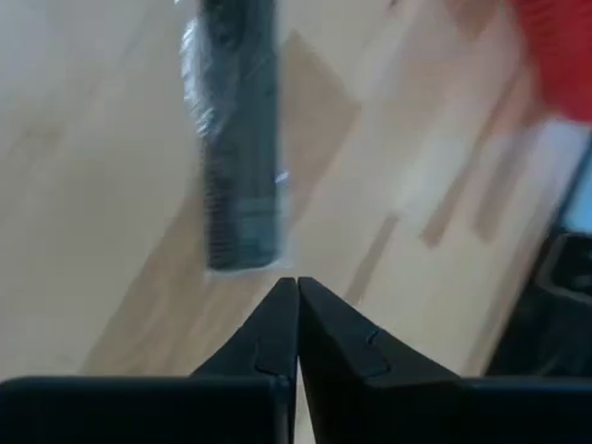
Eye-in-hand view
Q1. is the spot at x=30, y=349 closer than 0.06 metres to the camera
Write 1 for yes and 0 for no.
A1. 0

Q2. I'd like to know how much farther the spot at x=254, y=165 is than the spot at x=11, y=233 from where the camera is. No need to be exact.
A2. 0.04 metres

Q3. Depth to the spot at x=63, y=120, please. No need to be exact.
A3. 0.11 metres

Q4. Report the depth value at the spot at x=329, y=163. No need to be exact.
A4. 0.17 metres

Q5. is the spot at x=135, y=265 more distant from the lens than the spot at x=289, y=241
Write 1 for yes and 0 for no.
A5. 0

